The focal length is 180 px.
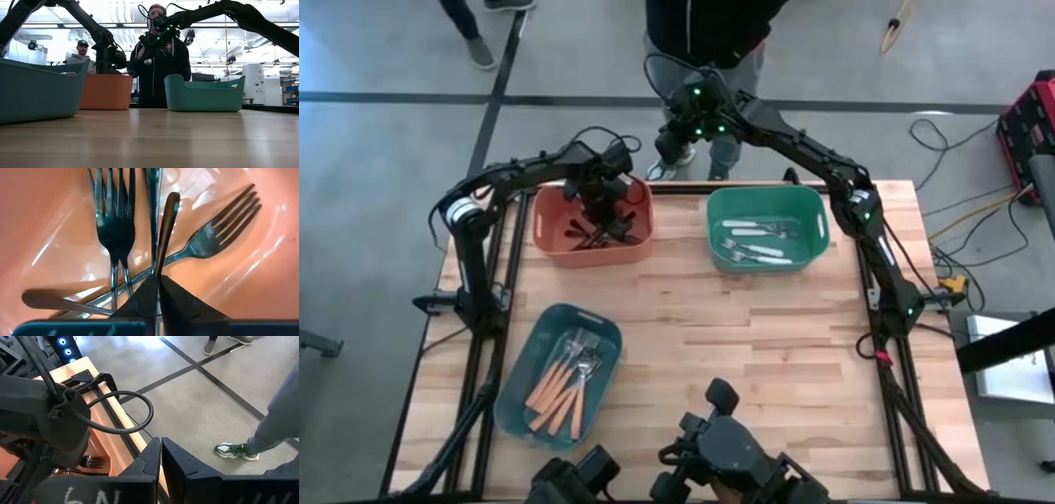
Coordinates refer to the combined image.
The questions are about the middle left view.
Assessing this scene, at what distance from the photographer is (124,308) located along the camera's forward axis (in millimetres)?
64

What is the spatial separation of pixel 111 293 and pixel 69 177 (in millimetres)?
90

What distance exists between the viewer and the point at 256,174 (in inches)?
4.91

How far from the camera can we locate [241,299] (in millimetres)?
165

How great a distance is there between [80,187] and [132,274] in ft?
0.244

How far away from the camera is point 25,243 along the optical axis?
121 millimetres

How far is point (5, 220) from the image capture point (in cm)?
11.1

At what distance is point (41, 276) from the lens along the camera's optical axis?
0.134 meters

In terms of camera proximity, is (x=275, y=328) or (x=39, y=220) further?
(x=39, y=220)

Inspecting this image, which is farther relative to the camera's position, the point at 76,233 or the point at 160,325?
the point at 160,325

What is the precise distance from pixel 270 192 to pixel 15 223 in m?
0.181

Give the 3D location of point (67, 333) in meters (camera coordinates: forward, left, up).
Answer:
(0.035, 0.017, -0.017)

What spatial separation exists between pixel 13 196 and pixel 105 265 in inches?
2.97

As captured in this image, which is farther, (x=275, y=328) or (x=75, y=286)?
(x=75, y=286)

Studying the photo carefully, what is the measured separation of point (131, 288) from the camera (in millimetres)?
142

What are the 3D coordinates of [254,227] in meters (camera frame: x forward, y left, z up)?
(0.141, -0.083, 0.020)

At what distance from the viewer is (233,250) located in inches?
5.78
